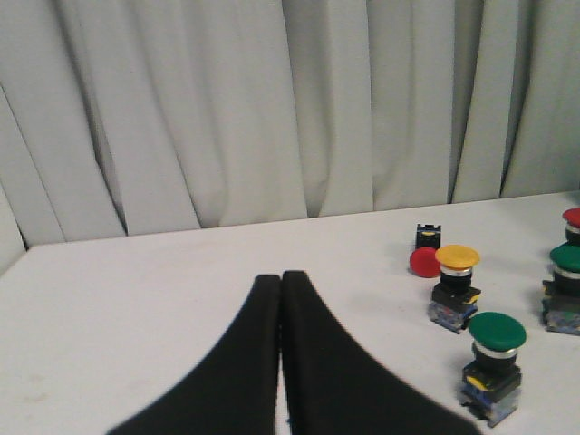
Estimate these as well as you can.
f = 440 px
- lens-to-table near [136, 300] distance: 51.0 cm
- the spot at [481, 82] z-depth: 62.2 cm
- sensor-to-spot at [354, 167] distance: 65.1 cm
